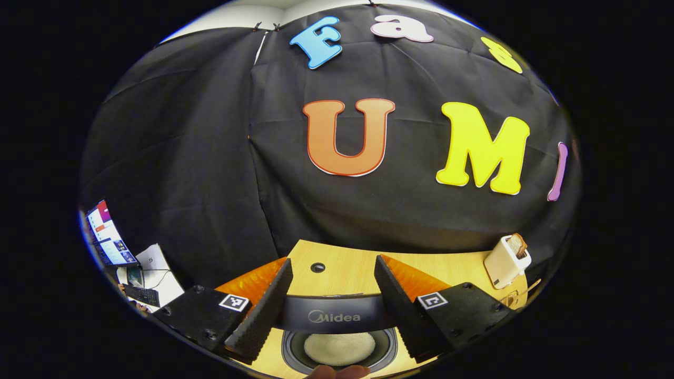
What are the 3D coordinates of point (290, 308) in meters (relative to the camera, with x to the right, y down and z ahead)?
(-0.036, 0.104, 0.097)

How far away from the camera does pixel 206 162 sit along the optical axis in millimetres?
515

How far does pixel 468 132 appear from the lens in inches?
12.55

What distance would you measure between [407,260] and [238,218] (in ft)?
2.459

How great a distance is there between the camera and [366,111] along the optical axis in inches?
17.54

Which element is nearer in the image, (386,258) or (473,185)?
(386,258)

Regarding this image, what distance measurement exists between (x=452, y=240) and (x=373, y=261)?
1.038 ft

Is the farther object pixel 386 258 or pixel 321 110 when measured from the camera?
pixel 321 110

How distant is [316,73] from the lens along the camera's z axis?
0.451 meters

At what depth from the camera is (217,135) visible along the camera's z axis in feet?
1.694

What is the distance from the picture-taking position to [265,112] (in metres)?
0.558

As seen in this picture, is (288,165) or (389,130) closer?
(389,130)

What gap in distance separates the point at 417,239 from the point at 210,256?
0.943 metres

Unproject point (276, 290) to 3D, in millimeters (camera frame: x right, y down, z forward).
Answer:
(-42, 80, 94)

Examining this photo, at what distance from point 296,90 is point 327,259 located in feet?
2.420

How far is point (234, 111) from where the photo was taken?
527mm

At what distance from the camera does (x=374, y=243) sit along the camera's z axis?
2.052 feet
